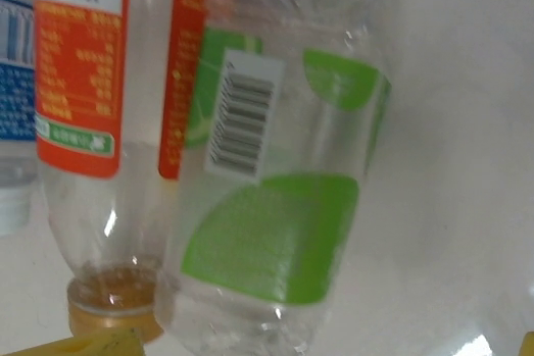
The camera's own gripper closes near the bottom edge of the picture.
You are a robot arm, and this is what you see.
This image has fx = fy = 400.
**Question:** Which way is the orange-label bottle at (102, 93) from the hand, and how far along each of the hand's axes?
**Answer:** left: 2.6 inches / up: 1.9 inches / forward: 1.9 inches

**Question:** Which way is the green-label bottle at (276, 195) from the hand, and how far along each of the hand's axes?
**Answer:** left: 0.6 inches / up: 1.0 inches / forward: 1.2 inches

